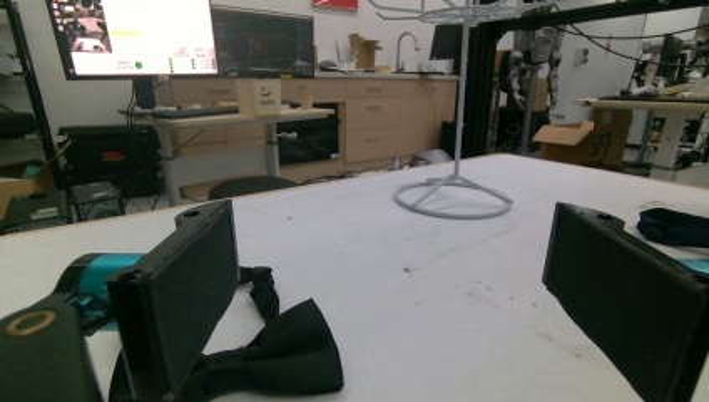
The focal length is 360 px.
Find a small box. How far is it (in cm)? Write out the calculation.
Pixel: (256, 91)
Endpoints: (238, 97), (280, 97)
Size in the image = 280 − 238 = 42 px
Actual size ≈ 17.4 cm
Distance from the camera = focal length × actual size ÷ size in the image = 360 × 17.4 ÷ 42 = 149.1 cm
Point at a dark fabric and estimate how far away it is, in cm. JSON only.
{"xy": [673, 228], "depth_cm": 30.6}
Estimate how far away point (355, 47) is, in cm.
298.3
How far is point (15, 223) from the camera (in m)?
1.13
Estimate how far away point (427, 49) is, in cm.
344.1
